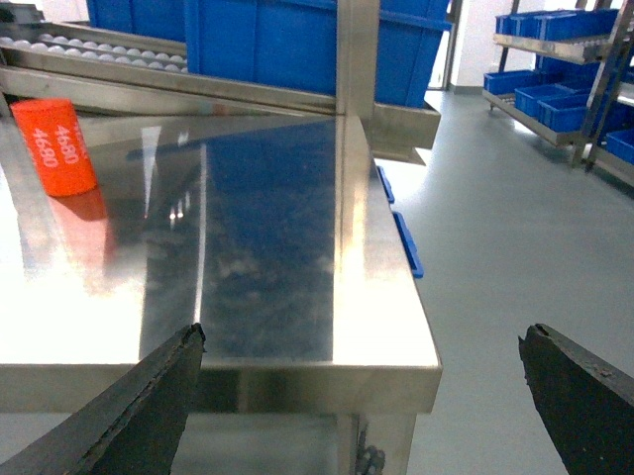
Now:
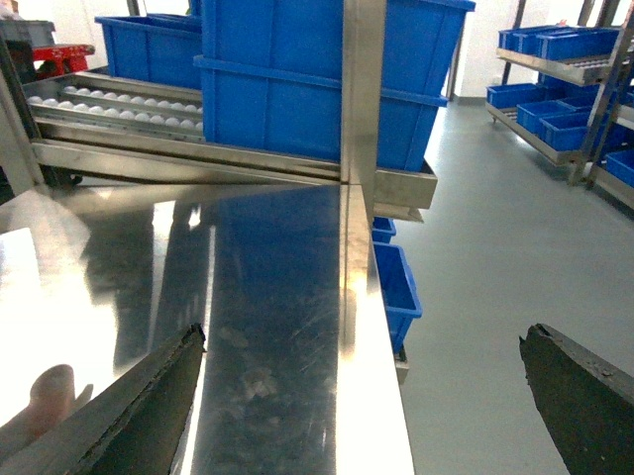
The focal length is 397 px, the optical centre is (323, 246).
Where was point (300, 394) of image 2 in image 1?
[287, 272]
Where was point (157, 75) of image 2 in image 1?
[141, 26]
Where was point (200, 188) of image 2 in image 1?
[183, 118]
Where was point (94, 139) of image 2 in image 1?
[66, 67]
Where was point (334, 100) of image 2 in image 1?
[329, 25]
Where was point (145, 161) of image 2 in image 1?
[122, 90]
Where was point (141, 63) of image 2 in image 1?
[124, 13]
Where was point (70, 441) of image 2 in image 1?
on the gripper
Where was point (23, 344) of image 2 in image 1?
out of view
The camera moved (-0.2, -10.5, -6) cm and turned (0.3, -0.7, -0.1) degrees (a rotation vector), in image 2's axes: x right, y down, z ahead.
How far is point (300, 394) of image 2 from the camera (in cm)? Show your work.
Same point in image 1: (287, 272)
Lens distortion: small
Corrected for the turn = (287, 272) rotated by (-0.3, 0.7, 0.1) degrees = (292, 274)
Parallax in y = 274 − 394 = -120 px
Pixels from centre = 274 − 246 = 28 px
Depth = (focal length × move down − pixels from centre × move ahead) / parallax = (397 × (-10.5) − 28 × (-6)) / (-120) = (-4168.5 − (-168)) / (-120) = -4000.5 / (-120) = 33.3 cm
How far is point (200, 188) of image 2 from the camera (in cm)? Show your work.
Same point in image 1: (183, 118)
Lens distortion: small
Corrected for the turn = (183, 118) rotated by (-0.3, 0.7, 0.1) degrees = (189, 121)
Parallax in y = 121 − 188 = -67 px
Pixels from centre = 121 − 246 = -125 px
Depth = (focal length × move down − pixels from centre × move ahead) / parallax = (397 × (-10.5) − (-125) × (-6)) / (-67) = (-4168.5 − 750) / (-67) = -4918.5 / (-67) = 73.4 cm
